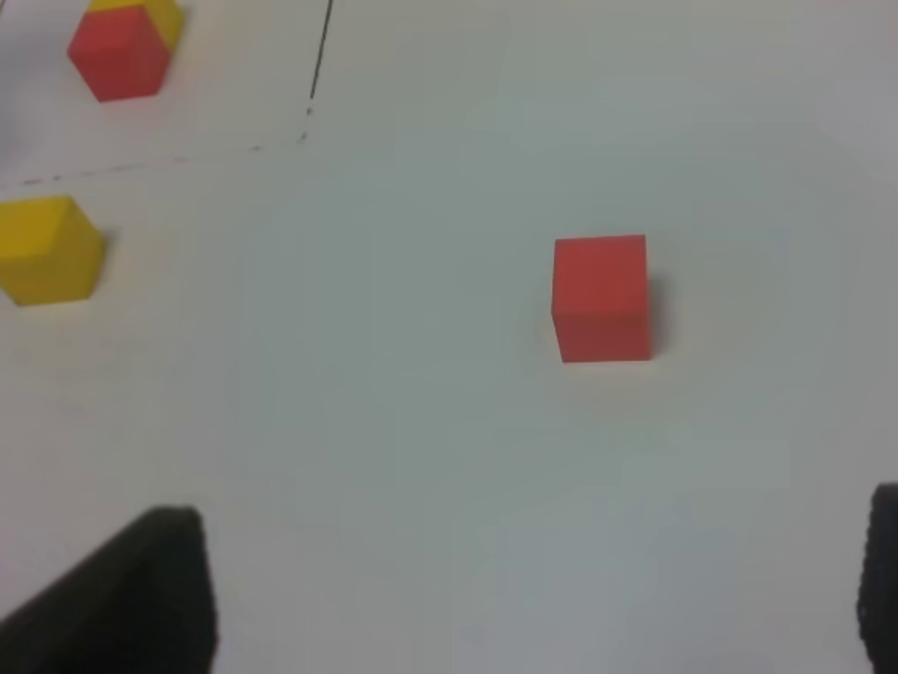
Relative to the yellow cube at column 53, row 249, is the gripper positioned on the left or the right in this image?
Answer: right
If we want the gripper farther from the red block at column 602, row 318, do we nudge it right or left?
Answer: left
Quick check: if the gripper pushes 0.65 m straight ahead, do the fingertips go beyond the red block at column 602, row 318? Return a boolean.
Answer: true
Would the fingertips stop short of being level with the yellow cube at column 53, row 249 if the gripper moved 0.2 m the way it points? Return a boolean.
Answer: true
